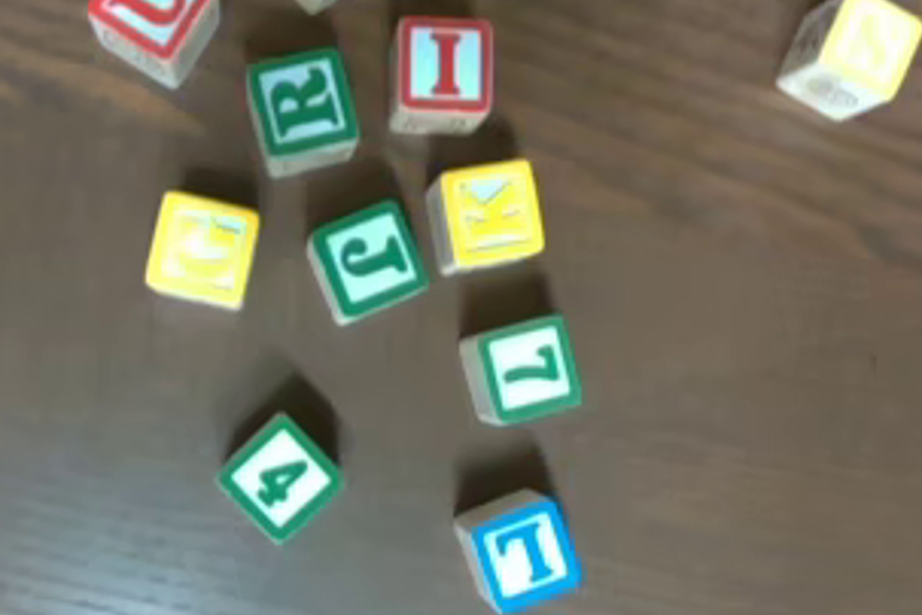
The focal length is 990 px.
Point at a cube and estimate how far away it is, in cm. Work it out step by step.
Location: (518, 549)
Edges: (499, 499), (540, 604)
Apparent size = √((540 − 499)² + (604 − 499)²) = 113 px
Real size ≈ 3.7 cm
Depth = focal length × real size ÷ apparent size = 990 × 3.7 ÷ 113 = 32.4 cm
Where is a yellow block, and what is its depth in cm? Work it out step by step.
Location: (202, 245)
Edges: (191, 301), (213, 203)
Apparent size = √((213 − 191)² + (301 − 203)²) = 100 px
Real size ≈ 3.1 cm
Depth = focal length × real size ÷ apparent size = 990 × 3.1 ÷ 100 = 30.7 cm
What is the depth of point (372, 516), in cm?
34.7
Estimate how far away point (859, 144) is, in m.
0.364
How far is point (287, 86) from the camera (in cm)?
30.8
